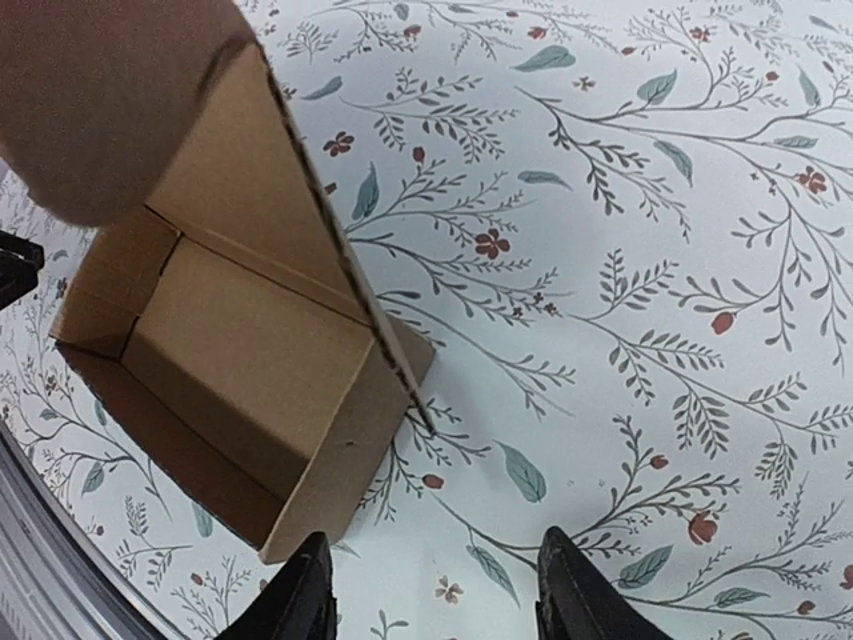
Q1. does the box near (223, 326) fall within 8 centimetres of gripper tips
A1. no

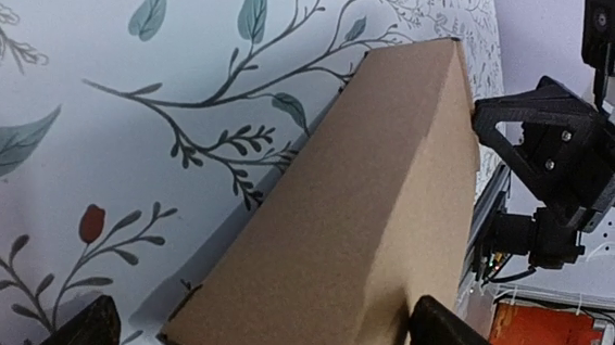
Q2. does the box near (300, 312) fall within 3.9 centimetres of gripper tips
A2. yes

